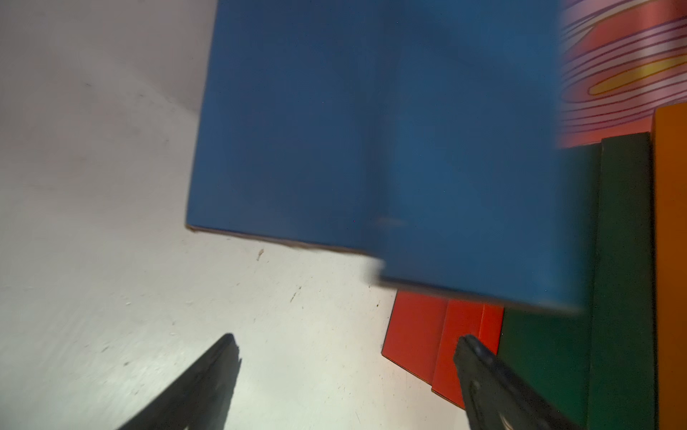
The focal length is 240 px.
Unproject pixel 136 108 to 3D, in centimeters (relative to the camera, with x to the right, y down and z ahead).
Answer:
(-14.6, -6.8, 16.9)

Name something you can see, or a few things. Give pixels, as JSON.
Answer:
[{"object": "blue box", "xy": [371, 130]}]

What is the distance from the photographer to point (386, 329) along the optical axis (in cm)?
34.0

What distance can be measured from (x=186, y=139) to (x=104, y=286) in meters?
0.109

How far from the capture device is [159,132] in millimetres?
177

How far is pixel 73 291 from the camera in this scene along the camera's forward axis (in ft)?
0.492

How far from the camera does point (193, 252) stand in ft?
0.625

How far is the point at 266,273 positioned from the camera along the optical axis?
0.229m

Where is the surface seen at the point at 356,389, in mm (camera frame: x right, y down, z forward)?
(16, 211, 304)

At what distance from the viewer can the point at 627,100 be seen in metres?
0.455

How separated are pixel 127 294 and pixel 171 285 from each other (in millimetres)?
25

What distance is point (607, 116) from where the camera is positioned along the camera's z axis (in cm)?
49.1

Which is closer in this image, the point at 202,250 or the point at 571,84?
the point at 202,250

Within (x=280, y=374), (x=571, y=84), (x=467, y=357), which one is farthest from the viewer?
(x=571, y=84)

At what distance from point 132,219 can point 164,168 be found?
0.039 metres

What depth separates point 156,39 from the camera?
17.5 cm

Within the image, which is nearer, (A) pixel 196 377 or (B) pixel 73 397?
(A) pixel 196 377

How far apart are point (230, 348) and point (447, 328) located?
26.0 centimetres
